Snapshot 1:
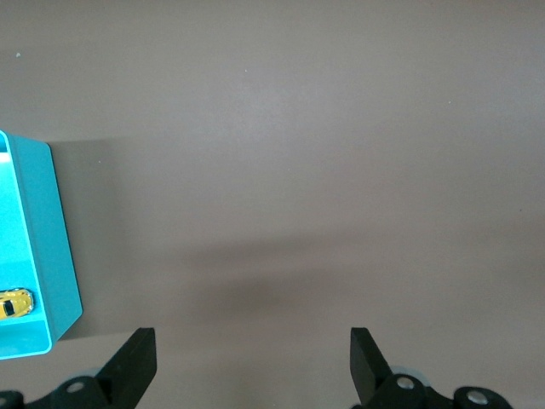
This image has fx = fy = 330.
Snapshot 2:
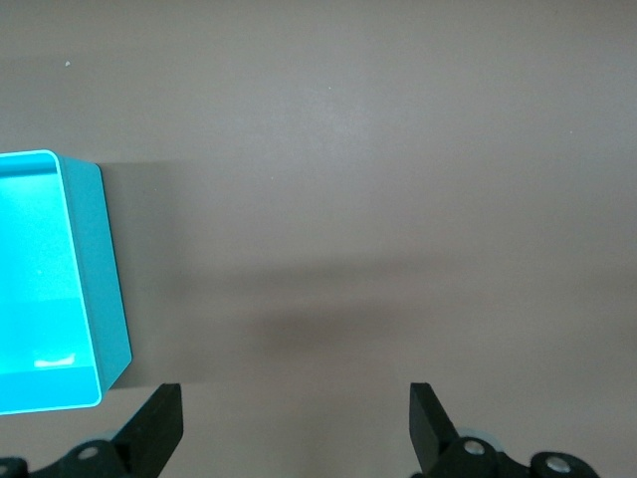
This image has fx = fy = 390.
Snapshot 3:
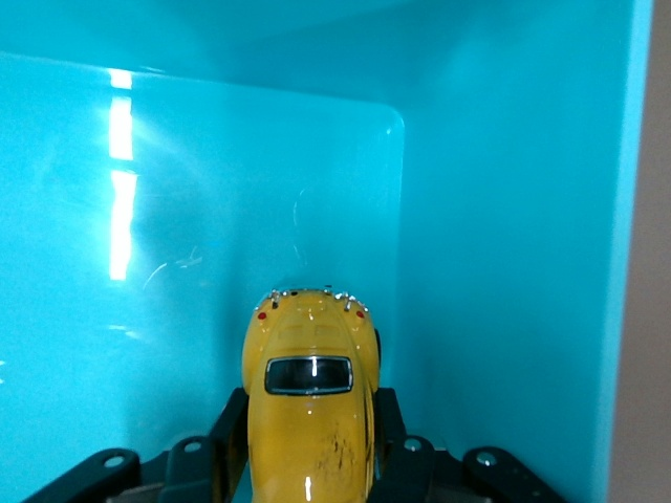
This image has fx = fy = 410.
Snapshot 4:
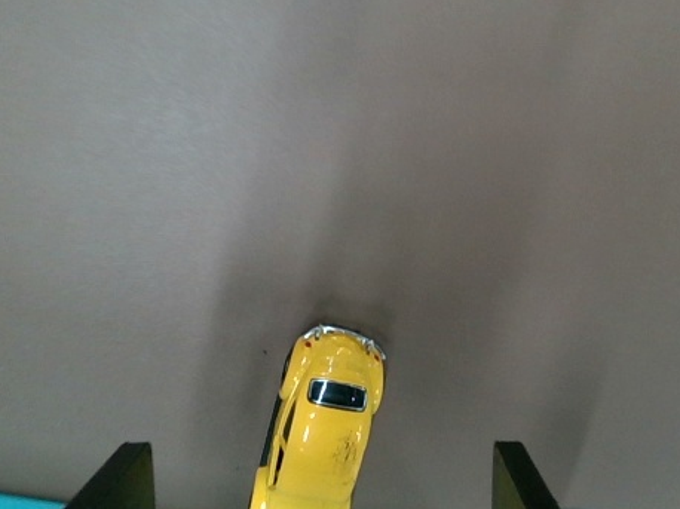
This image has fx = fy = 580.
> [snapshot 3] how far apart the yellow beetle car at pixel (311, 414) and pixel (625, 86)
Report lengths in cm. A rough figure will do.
12 cm
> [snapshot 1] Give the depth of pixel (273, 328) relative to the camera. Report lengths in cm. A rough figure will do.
59 cm
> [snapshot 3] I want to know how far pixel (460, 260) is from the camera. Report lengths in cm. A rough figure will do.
14 cm
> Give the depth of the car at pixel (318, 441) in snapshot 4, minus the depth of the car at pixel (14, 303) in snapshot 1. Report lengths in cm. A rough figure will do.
-28 cm
